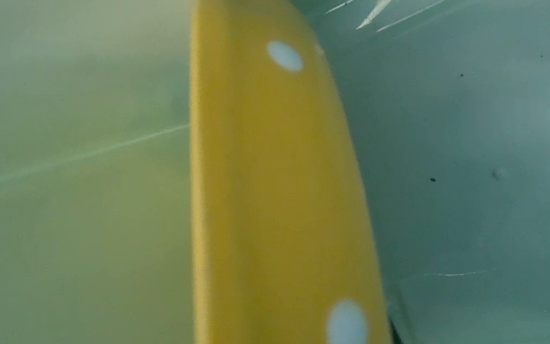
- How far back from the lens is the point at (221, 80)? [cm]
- About 6.1 centimeters.
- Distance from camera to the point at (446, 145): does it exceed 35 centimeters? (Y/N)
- N.
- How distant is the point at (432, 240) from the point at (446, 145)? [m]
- About 0.045 meters.
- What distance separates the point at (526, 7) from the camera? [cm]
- About 12.8 centimeters.
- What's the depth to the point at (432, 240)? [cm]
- About 17.5 centimeters.
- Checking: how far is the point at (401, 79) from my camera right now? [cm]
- About 16.1 centimeters.
